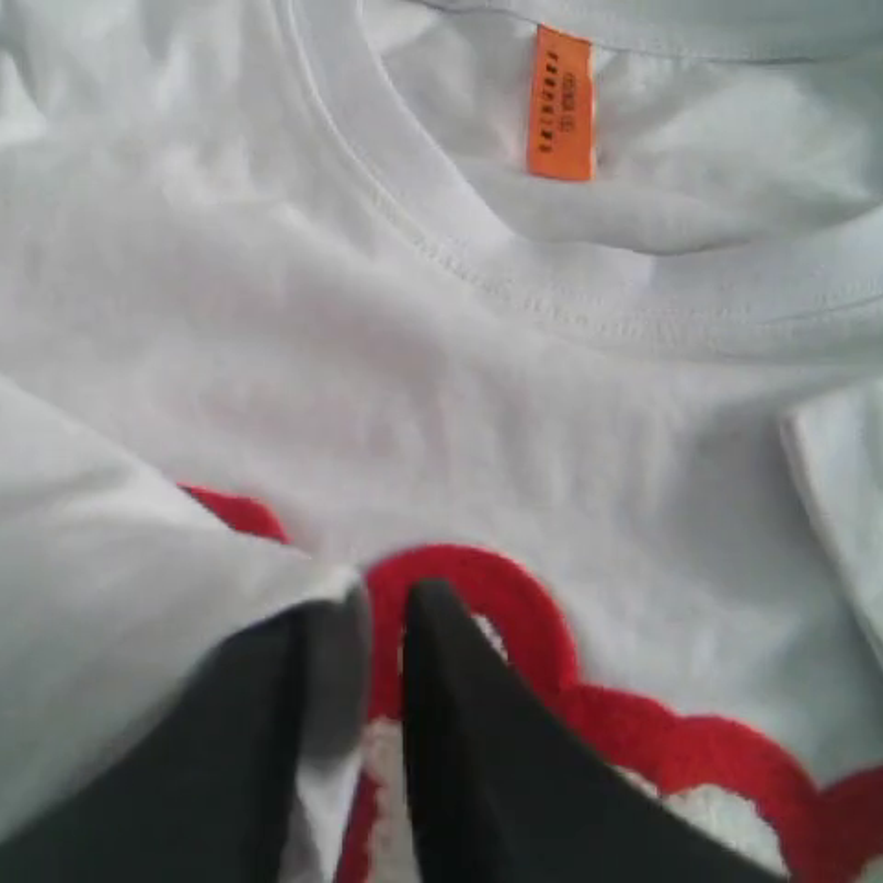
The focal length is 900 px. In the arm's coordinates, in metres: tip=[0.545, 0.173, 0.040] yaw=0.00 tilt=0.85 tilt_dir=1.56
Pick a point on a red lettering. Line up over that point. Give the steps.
Red lettering: pixel (516, 607)
Going straight down, the gripper lands at: (352, 687)
Offset right in the image ≈ 0.028 m
Offset up in the image ≈ 0.013 m
Image right, in the arm's axes = (cos(yaw), sin(yaw)) = (cos(0.00), sin(0.00)) = (1.000, 0.000)
Image up, in the arm's axes = (-sin(yaw), cos(yaw)) = (0.000, 1.000)
Move = offset right * image right + offset up * image up = 0.028 * (1.000, 0.000) + 0.013 * (0.000, 1.000) = (0.028, 0.013) m
Target = tip + move = (0.545, 0.173) + (0.028, 0.013) = (0.573, 0.186) m
Distance to move = sqrt(0.028^2 + 0.013^2) = 0.031 m
Lined up to begin with (within 0.02 m)? 0.031 >= 0.02, so no
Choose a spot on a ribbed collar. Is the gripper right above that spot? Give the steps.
Ribbed collar: pixel (609, 275)
Going straight down, the gripper lands at: (352, 687)
Offset right in the image ≈ 0.053 m
Offset up in the image ≈ 0.084 m
Image right, in the arm's axes = (cos(yaw), sin(yaw)) = (cos(0.00), sin(0.00)) = (1.000, 0.000)
Image up, in the arm's axes = (-sin(yaw), cos(yaw)) = (0.000, 1.000)
Move = offset right * image right + offset up * image up = 0.053 * (1.000, 0.000) + 0.084 * (0.000, 1.000) = (0.053, 0.084) m
Target = tip + move = (0.545, 0.173) + (0.053, 0.084) = (0.598, 0.257) m
Distance to move = sqrt(0.053^2 + 0.084^2) = 0.099 m
Lined up (within 0.02 m)? 0.099 >= 0.02, so no
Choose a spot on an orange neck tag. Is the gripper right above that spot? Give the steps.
Orange neck tag: pixel (561, 102)
Going straight down, the gripper lands at: (352, 687)
Offset right in the image ≈ 0.048 m
Offset up in the image ≈ 0.135 m
Image right, in the arm's axes = (cos(yaw), sin(yaw)) = (cos(0.00), sin(0.00)) = (1.000, 0.000)
Image up, in the arm's axes = (-sin(yaw), cos(yaw)) = (0.000, 1.000)
Move = offset right * image right + offset up * image up = 0.048 * (1.000, 0.000) + 0.135 * (0.000, 1.000) = (0.048, 0.135) m
Target = tip + move = (0.545, 0.173) + (0.048, 0.135) = (0.593, 0.308) m
Distance to move = sqrt(0.048^2 + 0.135^2) = 0.143 m
Lined up (within 0.02 m)? 0.143 >= 0.02, so no
